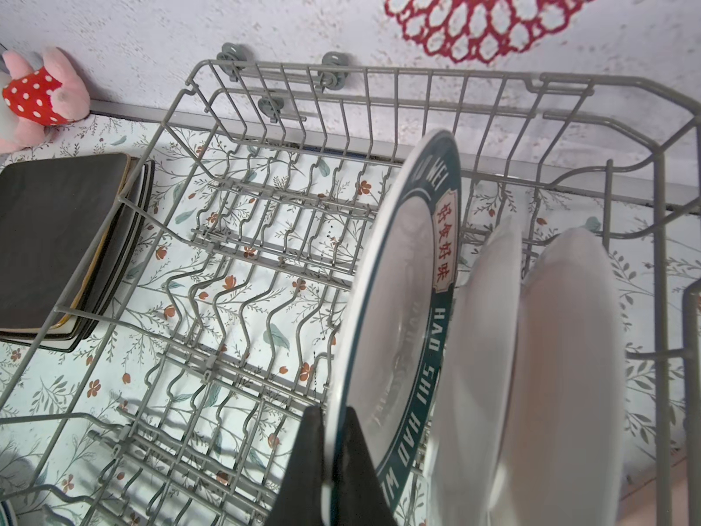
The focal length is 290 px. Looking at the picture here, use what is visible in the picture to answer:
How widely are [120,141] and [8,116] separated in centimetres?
16.9

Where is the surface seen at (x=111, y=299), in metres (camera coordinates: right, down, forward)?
(-0.268, 0.038, 0.312)

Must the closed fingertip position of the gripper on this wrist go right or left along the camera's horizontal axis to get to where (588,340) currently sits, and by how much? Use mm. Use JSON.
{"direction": "right", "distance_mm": 83}

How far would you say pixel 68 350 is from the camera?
0.896ft

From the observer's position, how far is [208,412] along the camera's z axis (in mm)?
273

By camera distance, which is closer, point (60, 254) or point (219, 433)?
point (219, 433)

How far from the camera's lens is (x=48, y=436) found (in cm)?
28.7

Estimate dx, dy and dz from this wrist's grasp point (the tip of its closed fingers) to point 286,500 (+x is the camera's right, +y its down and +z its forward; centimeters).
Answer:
(-0.5, -0.3, -3.6)

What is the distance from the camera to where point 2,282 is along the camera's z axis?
29.3cm

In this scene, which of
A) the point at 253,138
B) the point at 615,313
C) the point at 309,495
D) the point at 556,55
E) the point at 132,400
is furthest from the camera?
the point at 253,138

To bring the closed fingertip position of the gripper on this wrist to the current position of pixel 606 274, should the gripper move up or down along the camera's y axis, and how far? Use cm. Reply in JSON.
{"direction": "up", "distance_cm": 4.5}

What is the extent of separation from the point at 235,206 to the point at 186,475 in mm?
258

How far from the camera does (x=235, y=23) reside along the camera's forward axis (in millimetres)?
300

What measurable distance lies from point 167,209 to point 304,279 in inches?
8.36

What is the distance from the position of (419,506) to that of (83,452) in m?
0.319

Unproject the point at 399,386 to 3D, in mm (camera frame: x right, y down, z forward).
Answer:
(28, 67, 177)

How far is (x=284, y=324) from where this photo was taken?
29.2 cm

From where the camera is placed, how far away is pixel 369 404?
0.149 m

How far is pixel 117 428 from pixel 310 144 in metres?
0.352

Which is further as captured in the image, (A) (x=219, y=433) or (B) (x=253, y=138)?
(B) (x=253, y=138)

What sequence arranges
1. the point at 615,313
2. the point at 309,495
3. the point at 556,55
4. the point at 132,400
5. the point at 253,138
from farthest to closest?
1. the point at 253,138
2. the point at 132,400
3. the point at 556,55
4. the point at 615,313
5. the point at 309,495

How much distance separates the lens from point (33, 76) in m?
0.401

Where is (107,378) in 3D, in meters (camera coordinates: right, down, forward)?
(-0.260, 0.115, 0.300)

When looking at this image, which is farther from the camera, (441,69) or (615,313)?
(441,69)

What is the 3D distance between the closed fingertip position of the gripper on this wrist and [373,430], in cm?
6.9

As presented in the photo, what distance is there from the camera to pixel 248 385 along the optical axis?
0.276 meters

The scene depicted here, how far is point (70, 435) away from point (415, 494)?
0.339 metres
